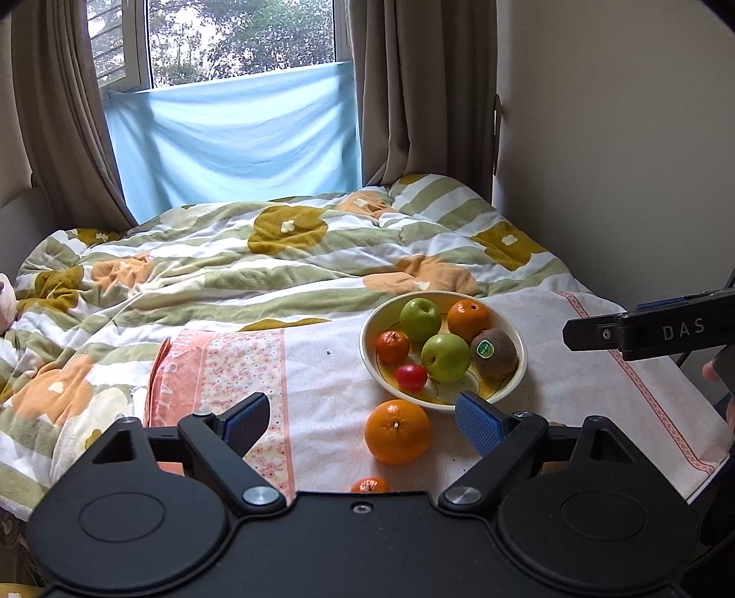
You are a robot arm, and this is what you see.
In this image, the depth of the point at column 211, row 208 is roughly 114 cm.
Ranking the point at column 157, row 379 and the point at column 330, row 561 by depth, the farther comes out as the point at column 157, row 379.
The estimated depth of the point at column 362, row 76 from the camera is 109 cm.
The point at column 349, row 253 lies at roughly 92 cm from the camera.
In the real scene, the point at column 544, row 169 and the point at column 301, row 222 are separated by 92 cm, point to point.
The camera sees the point at column 301, row 222 at a depth of 101 cm.
